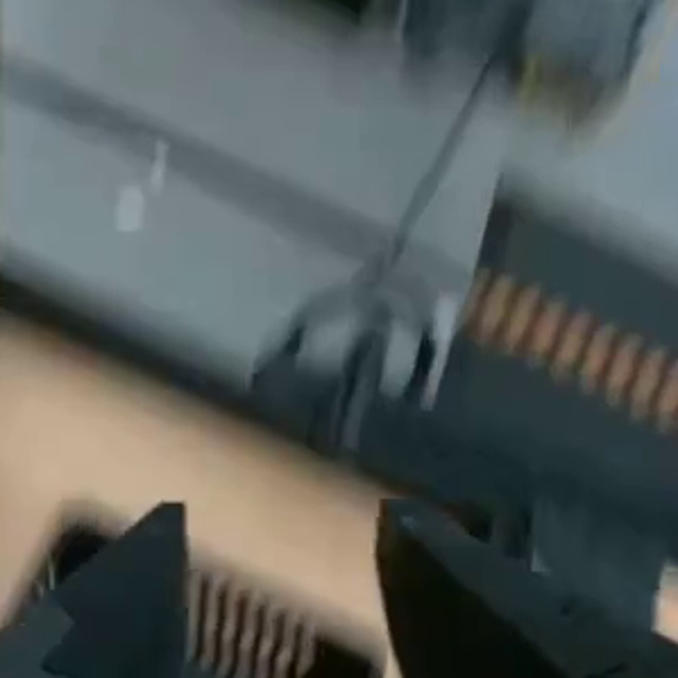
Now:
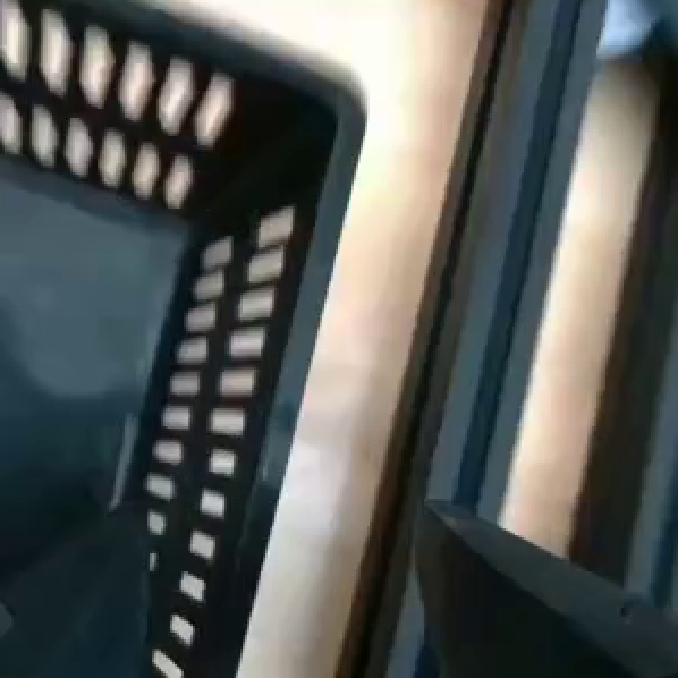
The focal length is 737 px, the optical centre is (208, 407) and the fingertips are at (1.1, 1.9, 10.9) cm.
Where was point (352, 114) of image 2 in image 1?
[380, 663]
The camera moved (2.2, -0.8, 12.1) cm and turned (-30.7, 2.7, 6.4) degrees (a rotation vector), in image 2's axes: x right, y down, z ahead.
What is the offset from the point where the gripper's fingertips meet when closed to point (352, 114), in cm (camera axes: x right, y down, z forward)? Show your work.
Same point in image 1: (380, 663)
Lens distortion: small
Corrected for the turn = (380, 663) rotated by (30.7, -2.7, -6.4) degrees = (343, 239)
Disparity in y = 239 - 114 = 125 px
Pixels from centre = 239 - 407 = -168 px
Depth = (focal length × move down - pixels from centre × move ahead) / disparity = (737 × (-0.8) - (-168) × 12.1) / 125 = (-589.6 - (-2032.8)) / 125 = 1443.2 / 125 = 11.5 cm
Right of the camera = (x - centre x) × depth / focal length = (352 - 208) × 11.5 / 737 = 2.2 cm
Down from the camera = (y - centre y) × depth / focal length = (114 - 407) × 11.5 / 737 = -4.6 cm
Offset = (right, down, depth) - fingertips = (2.2, -4.6, 11.5) - (1.1, 1.9, 10.9) = (1.1, -6.5, 0.6) cm
Is that point where the fingertips would close? no
